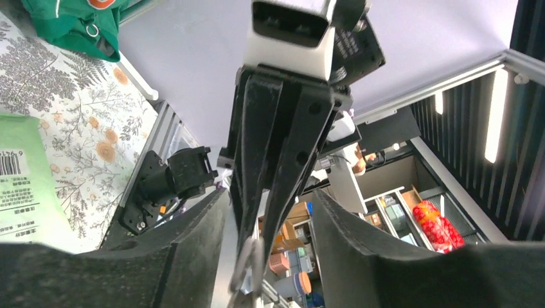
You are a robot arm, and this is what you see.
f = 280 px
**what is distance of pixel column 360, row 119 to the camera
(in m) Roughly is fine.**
0.86 m

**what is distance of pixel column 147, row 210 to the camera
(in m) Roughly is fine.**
0.51 m

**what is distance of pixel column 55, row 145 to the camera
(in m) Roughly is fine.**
0.40 m

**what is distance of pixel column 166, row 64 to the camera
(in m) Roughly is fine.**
0.71 m

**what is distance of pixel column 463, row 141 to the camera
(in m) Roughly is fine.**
3.82 m

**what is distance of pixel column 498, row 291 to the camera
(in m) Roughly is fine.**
0.04 m

